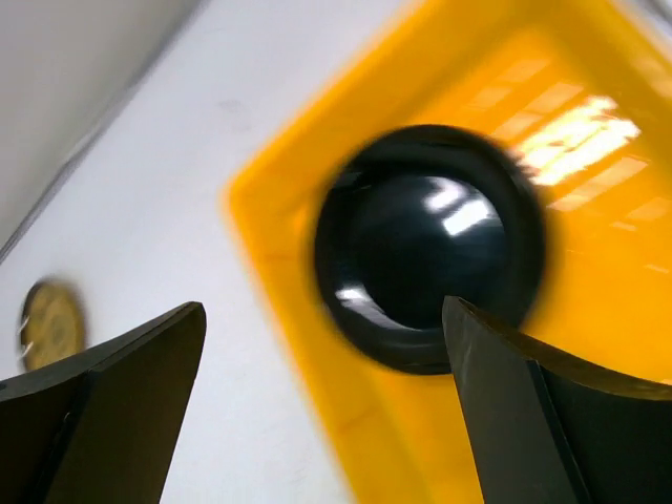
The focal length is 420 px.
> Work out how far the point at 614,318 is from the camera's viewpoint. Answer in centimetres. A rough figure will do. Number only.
22
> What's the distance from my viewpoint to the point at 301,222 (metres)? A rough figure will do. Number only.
0.33
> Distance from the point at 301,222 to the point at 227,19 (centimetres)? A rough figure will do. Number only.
22
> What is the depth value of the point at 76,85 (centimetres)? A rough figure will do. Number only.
47
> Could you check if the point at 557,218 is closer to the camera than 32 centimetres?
Yes
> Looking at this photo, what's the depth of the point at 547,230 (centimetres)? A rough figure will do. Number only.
23
